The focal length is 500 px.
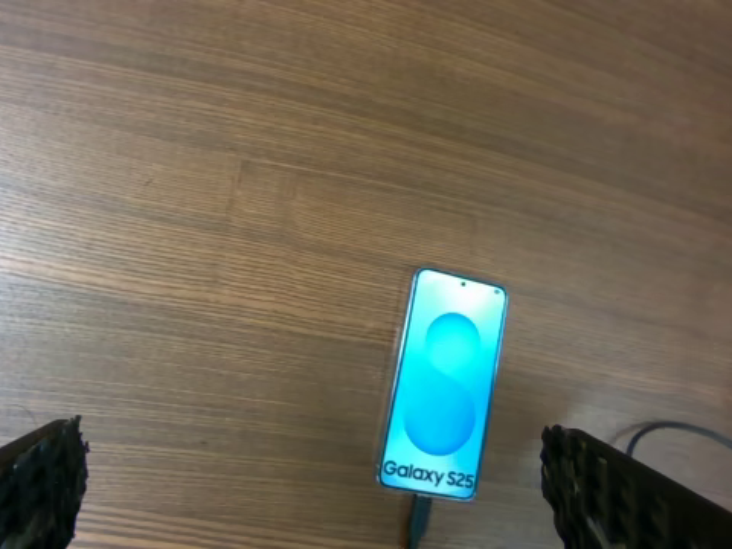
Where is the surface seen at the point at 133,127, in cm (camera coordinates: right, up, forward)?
(-14.6, 9.2, 29.8)

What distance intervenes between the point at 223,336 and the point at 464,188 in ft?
0.653

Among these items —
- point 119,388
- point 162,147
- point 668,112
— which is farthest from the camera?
point 668,112

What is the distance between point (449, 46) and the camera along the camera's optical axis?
374 millimetres

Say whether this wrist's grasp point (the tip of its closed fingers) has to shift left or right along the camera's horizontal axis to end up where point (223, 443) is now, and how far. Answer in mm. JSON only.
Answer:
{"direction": "left", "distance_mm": 78}

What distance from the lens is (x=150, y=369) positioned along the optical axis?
0.286m

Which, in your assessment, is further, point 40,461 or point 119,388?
point 119,388

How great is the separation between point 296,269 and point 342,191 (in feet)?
0.205

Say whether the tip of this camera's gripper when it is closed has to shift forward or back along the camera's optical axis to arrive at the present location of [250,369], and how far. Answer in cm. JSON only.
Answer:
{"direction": "forward", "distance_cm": 21.0}

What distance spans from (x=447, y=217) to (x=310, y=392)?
0.510 ft

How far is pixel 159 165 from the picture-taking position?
300mm

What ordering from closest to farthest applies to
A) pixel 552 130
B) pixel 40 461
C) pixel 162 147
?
pixel 40 461 → pixel 162 147 → pixel 552 130

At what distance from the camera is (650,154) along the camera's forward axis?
0.423 meters

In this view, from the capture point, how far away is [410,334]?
33.5cm

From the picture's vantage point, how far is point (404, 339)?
33.6 cm

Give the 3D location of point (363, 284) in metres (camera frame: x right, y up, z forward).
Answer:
(-0.002, -0.007, 0.334)

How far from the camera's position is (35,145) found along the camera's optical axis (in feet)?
0.915

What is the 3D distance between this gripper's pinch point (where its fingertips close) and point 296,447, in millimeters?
230

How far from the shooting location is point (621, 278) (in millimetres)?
400

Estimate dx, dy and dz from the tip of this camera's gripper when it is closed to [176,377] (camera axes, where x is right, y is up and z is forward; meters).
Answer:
(-0.106, -0.028, 0.196)

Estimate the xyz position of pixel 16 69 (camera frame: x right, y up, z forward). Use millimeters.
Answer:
(-212, 124, 280)

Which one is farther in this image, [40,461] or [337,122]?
[337,122]

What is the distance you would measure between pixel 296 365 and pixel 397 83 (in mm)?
211

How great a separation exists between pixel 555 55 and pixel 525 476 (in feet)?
1.056

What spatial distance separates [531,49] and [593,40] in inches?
2.43

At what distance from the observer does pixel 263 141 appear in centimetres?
32.3

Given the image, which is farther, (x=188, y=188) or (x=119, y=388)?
(x=188, y=188)
